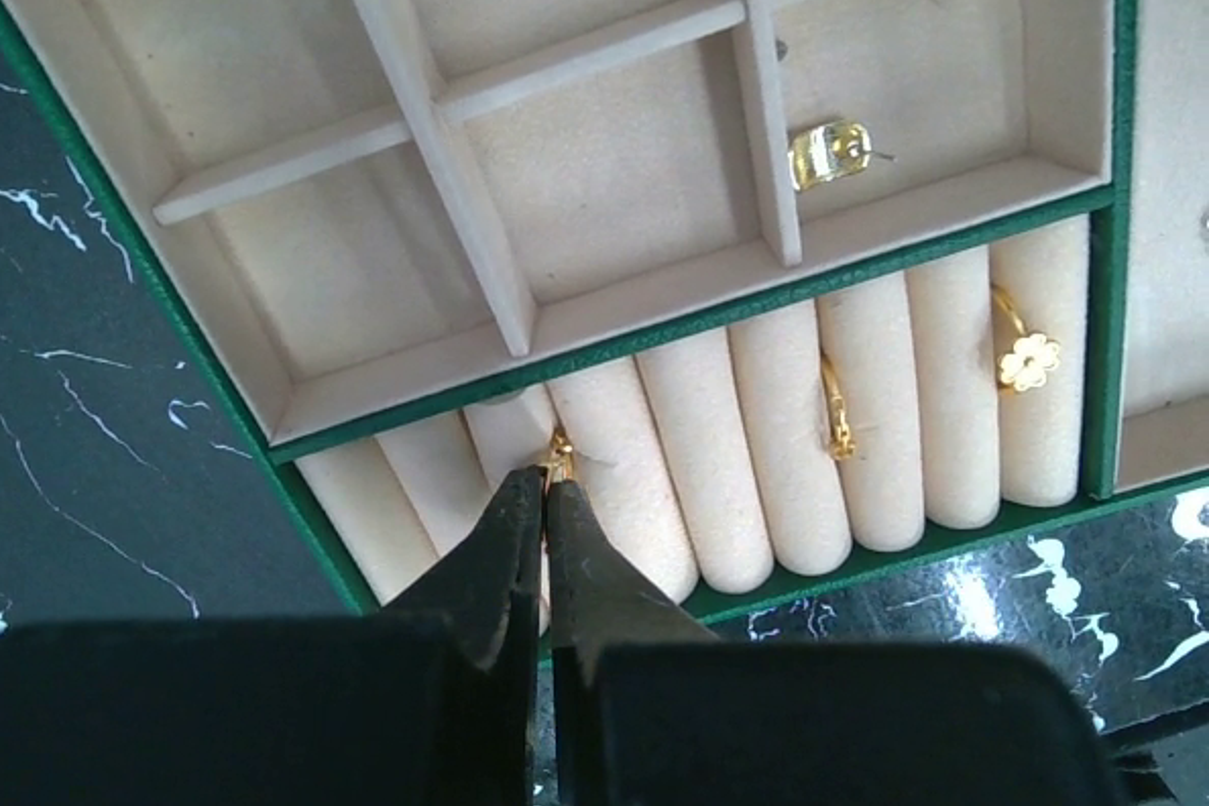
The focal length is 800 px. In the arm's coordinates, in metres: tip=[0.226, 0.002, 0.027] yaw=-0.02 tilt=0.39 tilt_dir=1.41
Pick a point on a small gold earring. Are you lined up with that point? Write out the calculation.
Small gold earring: at (1026, 367)
Going straight down, the gripper lands at: (546, 437)
Offset right in the image ≈ 0.080 m
Offset up in the image ≈ 0.029 m
Image right, in the arm's axes = (cos(yaw), sin(yaw)) = (cos(-0.02), sin(-0.02)) = (1.000, -0.020)
Image up, in the arm's axes = (-sin(yaw), cos(yaw)) = (0.020, 1.000)
Move = offset right * image right + offset up * image up = 0.080 * (1.000, -0.020) + 0.029 * (0.020, 1.000) = (0.081, 0.027) m
New position = tip + move = (0.226, 0.002) + (0.081, 0.027) = (0.307, 0.029) m
Distance to move = sqrt(0.081^2 + 0.027^2) = 0.085 m
Lined up (within 0.02 m)? 0.085 >= 0.02, so no
